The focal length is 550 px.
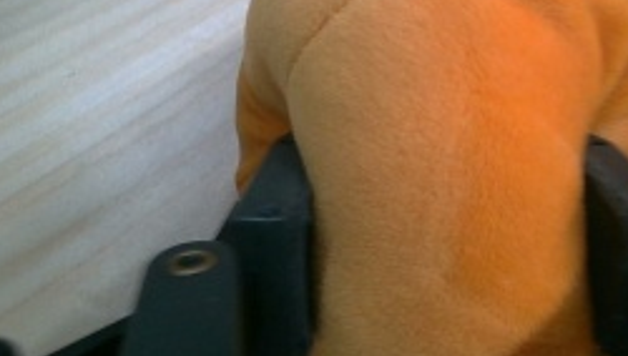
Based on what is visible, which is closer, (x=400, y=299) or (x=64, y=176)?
(x=400, y=299)

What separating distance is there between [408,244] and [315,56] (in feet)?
0.104

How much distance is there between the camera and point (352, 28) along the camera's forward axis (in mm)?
80

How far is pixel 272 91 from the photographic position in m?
0.099

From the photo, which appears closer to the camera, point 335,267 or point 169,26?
point 335,267

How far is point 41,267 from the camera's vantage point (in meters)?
0.127

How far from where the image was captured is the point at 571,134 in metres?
0.080

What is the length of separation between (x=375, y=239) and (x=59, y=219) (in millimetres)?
85

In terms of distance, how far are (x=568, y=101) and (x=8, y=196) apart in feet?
0.394

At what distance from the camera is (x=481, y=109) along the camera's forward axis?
0.076 metres

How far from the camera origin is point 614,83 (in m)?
0.088

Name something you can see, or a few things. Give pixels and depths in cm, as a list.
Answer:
- orange plush [563,33]: 8.0 cm

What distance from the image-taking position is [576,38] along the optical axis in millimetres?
80

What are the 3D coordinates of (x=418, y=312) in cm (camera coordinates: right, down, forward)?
(1.5, 1.9, 7.5)

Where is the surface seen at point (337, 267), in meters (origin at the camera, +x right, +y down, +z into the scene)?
(0.004, 0.013, 0.080)

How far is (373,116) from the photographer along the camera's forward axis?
0.078m

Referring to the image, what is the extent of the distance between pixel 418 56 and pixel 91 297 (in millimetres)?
90
